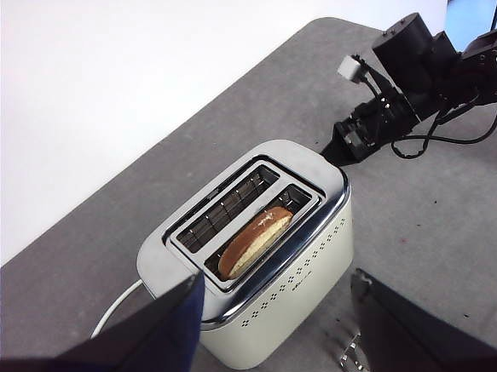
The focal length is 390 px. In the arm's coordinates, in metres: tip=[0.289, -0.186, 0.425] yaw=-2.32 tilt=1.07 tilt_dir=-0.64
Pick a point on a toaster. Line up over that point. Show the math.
Toaster: pixel (281, 272)
Spot straight below the gripper: below the image
Offset right in the image ≈ -0.045 m
Offset up in the image ≈ 0.141 m
Image right, in the arm's axes = (cos(yaw), sin(yaw)) = (cos(-2.32), sin(-2.32)) = (-0.681, -0.732)
Image up, in the arm's axes = (-sin(yaw), cos(yaw)) = (0.732, -0.681)
Move = offset right × image right + offset up × image up = -0.045 × (-0.681, -0.732) + 0.141 × (0.732, -0.681) = (0.134, -0.063) m
New position = tip + move = (0.289, -0.186) + (0.134, -0.063) = (0.423, -0.249) m
Length of the move = √(0.134² + (-0.063)²) = 0.148 m
Already lined up (within 0.02 m)? 0.148 ≥ 0.02, so no
